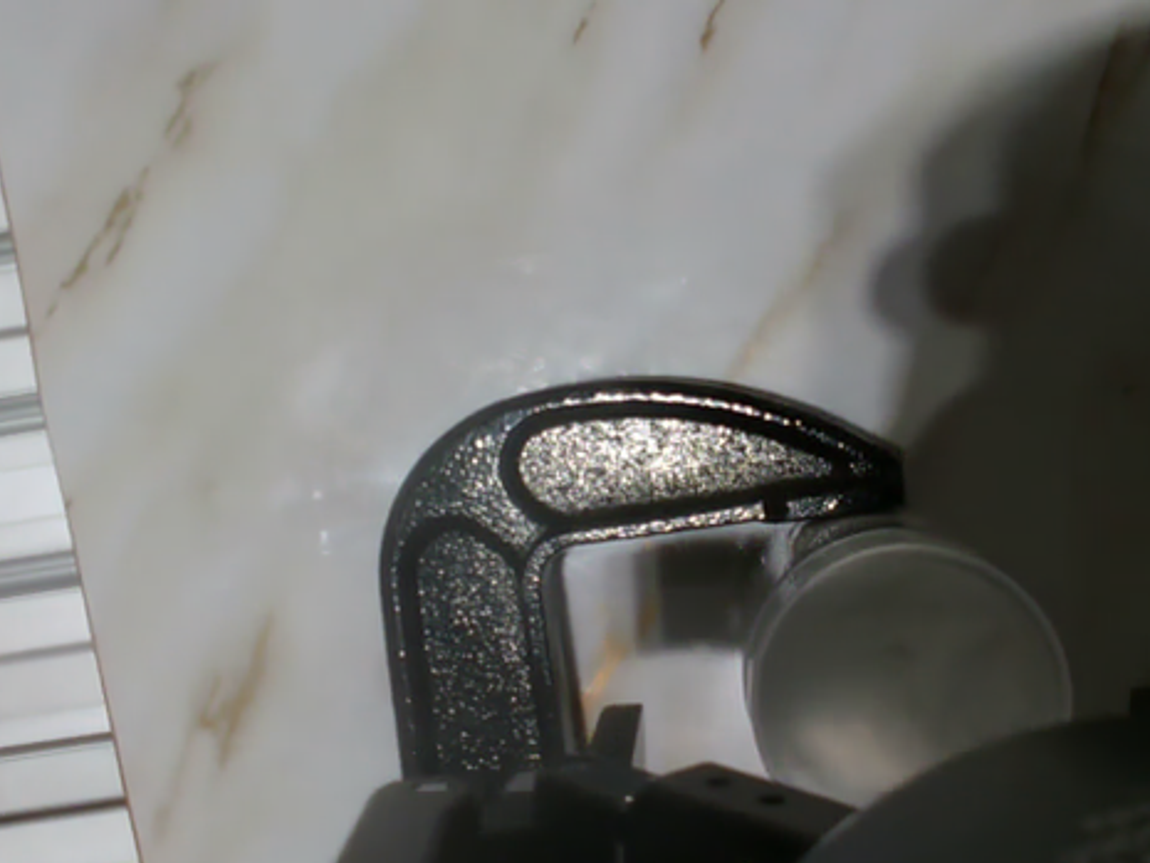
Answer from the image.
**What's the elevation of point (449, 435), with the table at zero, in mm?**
Point (449, 435) is 16 mm above the table.

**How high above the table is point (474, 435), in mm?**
Relative to the table, the height of point (474, 435) is 16 mm.

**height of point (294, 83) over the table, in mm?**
Relative to the table, the height of point (294, 83) is 0 mm.

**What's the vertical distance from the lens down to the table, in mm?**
The lens's height over the table is 302 mm.

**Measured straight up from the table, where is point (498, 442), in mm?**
Relative to the table, the height of point (498, 442) is 16 mm.

